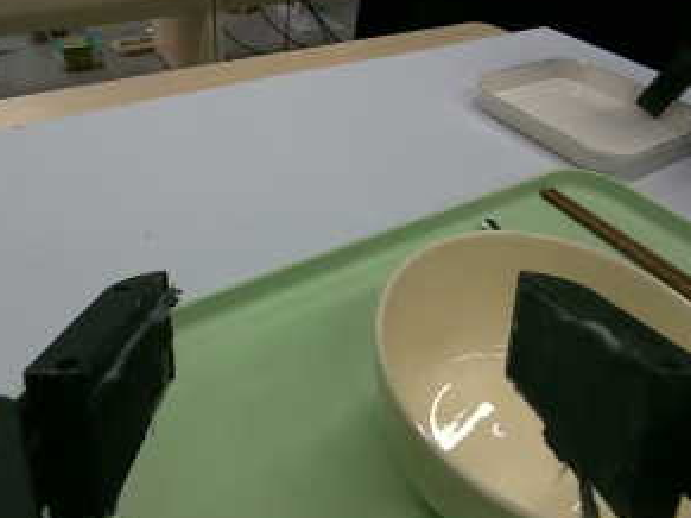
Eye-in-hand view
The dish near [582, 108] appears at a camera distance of forty-nine centimetres.
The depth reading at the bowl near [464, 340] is twenty-three centimetres.
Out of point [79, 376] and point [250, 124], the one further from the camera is point [250, 124].
